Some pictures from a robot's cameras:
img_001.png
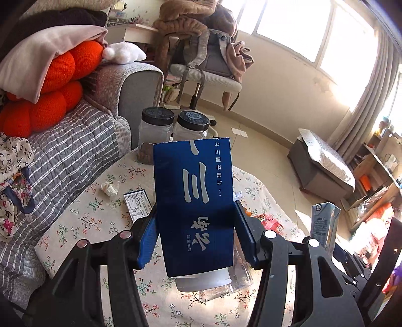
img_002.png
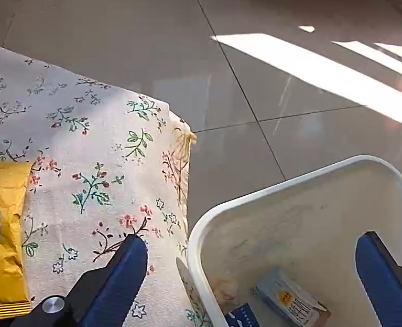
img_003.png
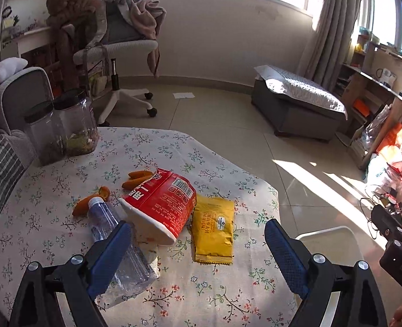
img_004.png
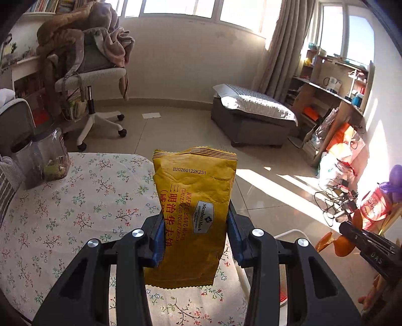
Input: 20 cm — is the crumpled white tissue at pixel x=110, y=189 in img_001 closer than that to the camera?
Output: Nope
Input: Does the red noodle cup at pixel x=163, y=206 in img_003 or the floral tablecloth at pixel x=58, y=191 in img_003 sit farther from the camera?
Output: The floral tablecloth, by depth.
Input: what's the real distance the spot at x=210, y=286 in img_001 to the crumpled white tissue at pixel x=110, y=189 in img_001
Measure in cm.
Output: It comes to 31.6 cm.
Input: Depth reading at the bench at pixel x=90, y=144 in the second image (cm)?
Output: I'd estimate 26.2 cm.
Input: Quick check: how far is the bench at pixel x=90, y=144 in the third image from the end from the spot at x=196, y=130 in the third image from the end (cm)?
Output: About 37.4 cm, straight-line.
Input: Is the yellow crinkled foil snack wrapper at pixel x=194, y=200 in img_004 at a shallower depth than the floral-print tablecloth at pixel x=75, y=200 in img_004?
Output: Yep
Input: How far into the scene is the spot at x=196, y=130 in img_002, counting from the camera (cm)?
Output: 62.3 cm from the camera.
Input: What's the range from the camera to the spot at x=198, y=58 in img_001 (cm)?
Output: Estimated at 80.3 cm.
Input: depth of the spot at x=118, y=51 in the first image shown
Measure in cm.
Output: I'd say 30.9 cm.
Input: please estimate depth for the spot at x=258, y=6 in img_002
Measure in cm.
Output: Its depth is about 90.8 cm.
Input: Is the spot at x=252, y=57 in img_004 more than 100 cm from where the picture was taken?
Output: Yep
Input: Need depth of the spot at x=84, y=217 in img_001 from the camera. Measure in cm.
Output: Maybe 26.9 cm.
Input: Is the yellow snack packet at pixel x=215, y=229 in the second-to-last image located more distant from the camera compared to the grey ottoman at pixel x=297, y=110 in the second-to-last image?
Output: Nope
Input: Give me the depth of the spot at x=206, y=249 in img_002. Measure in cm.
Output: I'd say 26.1 cm.
